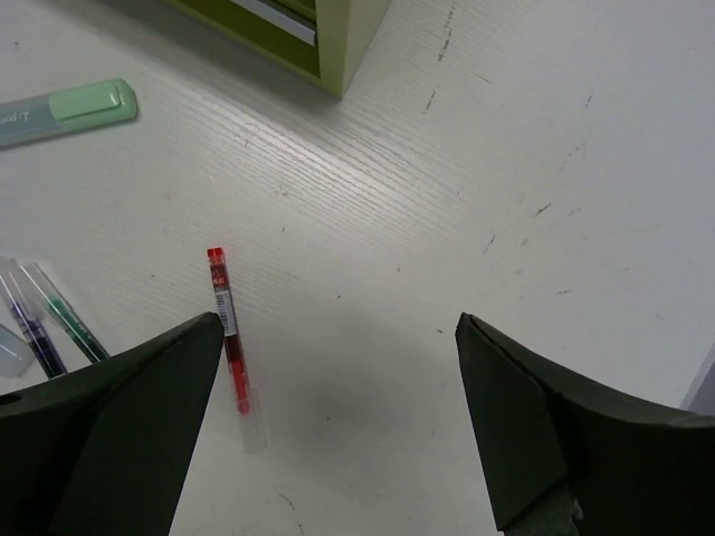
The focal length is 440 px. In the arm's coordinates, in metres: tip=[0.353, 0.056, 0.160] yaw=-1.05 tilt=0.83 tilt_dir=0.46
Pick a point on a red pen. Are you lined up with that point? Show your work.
Red pen: at (217, 259)
Spot straight below the gripper: (333, 286)
Gap right in the image ~ -0.076 m
Gap up in the image ~ 0.018 m
Image right, in the arm's axes = (cos(yaw), sin(yaw)) = (cos(-1.05), sin(-1.05)) = (0.498, -0.867)
Image up, in the arm's axes = (-sin(yaw), cos(yaw)) = (0.867, 0.498)
Move = gap right * image right + gap up * image up = -0.076 * (0.498, -0.867) + 0.018 * (0.867, 0.498) = (-0.022, 0.075) m
New position = tip + move = (0.353, 0.056) + (-0.022, 0.075) = (0.331, 0.131) m
Length of the move = sqrt((-0.022)**2 + 0.075**2) = 0.078 m
Lined up (within 0.02 m)? 0.078 >= 0.02, so no
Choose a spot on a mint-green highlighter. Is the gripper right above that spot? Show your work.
Mint-green highlighter: at (103, 103)
Spot straight below the gripper: (333, 286)
Gap right in the image ~ -0.140 m
Gap up in the image ~ 0.112 m
Image right, in the arm's axes = (cos(yaw), sin(yaw)) = (cos(-1.05), sin(-1.05)) = (0.498, -0.867)
Image up, in the arm's axes = (-sin(yaw), cos(yaw)) = (0.867, 0.498)
Move = gap right * image right + gap up * image up = -0.140 * (0.498, -0.867) + 0.112 * (0.867, 0.498) = (0.027, 0.177) m
New position = tip + move = (0.353, 0.056) + (0.027, 0.177) = (0.380, 0.233) m
Length of the move = sqrt(0.027**2 + 0.177**2) = 0.179 m
Lined up (within 0.02 m)? 0.179 >= 0.02, so no
